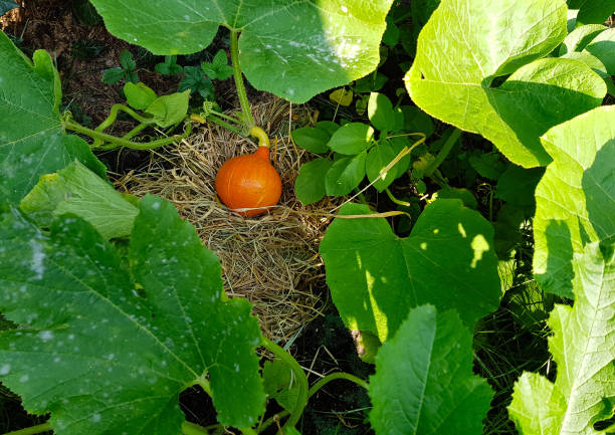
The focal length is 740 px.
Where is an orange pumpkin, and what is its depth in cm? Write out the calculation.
Position in the image: (249, 183)
Edges: (221, 200), (272, 167)
Apparent span = √((272 - 221)² + (200 - 167)²) = 61 px
True span ≈ 10.4 cm
Depth = focal length × true span / apparent span = 740 × 10.4 / 61 = 126.2 cm
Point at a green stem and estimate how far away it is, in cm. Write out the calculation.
Position in the image: (124, 141)
Edges: (64, 128), (186, 137)
Apparent span = √((186 - 64)² + (137 - 128)²) = 122 px
True span ≈ 19.5 cm
Depth = focal length × true span / apparent span = 740 × 19.5 / 122 = 118.3 cm
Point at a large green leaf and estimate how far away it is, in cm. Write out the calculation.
Position in the image: (410, 266)
Edges: (328, 272), (496, 260)
Apparent span = √((496 - 328)² + (272 - 260)²) = 168 px
True span ≈ 25.3 cm
Depth = focal length × true span / apparent span = 740 × 25.3 / 168 = 111.4 cm
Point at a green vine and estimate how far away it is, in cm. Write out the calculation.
Position in the image: (240, 81)
Edges: (231, 30), (248, 130)
Apparent span = √((248 - 231)² + (130 - 30)²) = 101 px
True span ≈ 16.7 cm
Depth = focal length × true span / apparent span = 740 × 16.7 / 101 = 122.4 cm
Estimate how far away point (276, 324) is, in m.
1.244
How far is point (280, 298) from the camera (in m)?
1.266
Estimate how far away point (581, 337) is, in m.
0.868
